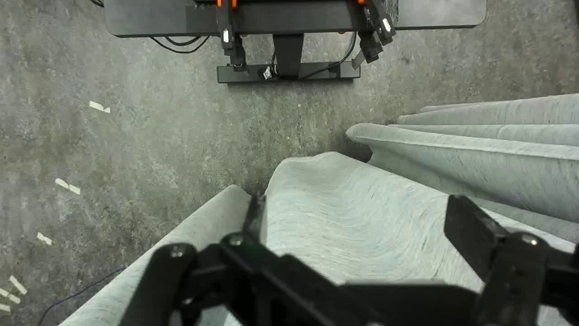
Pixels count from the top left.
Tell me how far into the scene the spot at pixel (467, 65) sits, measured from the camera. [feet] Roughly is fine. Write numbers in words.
five feet
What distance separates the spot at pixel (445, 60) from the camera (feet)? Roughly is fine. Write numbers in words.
five feet
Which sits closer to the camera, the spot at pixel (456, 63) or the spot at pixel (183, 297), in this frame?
the spot at pixel (183, 297)
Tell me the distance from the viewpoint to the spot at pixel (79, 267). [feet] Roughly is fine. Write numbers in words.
six feet
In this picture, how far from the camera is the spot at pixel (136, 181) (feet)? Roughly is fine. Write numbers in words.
six feet
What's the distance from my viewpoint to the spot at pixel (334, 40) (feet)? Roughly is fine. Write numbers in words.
five feet
